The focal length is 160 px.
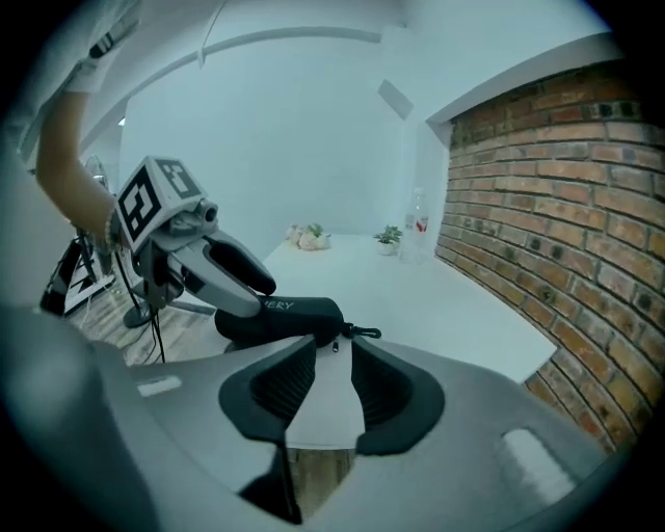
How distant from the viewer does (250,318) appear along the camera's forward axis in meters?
0.15

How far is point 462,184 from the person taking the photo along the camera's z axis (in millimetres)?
554

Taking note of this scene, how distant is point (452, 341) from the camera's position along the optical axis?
182 millimetres

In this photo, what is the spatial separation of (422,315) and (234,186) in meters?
1.06

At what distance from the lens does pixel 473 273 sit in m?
0.52

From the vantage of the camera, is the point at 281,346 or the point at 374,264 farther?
the point at 374,264

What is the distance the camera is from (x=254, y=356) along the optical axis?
0.209 ft

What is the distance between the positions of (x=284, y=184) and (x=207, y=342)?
0.84 meters

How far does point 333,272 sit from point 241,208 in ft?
2.58

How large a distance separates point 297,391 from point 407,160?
959 mm

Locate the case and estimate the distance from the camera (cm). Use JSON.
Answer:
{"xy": [287, 311], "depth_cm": 16.2}

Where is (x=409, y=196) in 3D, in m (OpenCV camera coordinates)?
(0.390, -0.330, 0.710)

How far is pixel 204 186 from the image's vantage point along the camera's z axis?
76.9 cm

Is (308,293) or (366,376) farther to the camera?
(308,293)

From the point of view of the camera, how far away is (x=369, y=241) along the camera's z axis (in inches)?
27.62

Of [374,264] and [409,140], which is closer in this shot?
[374,264]

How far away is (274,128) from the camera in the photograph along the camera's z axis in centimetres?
67.9

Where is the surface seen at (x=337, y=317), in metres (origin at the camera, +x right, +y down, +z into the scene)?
(0.005, 0.064, 0.175)
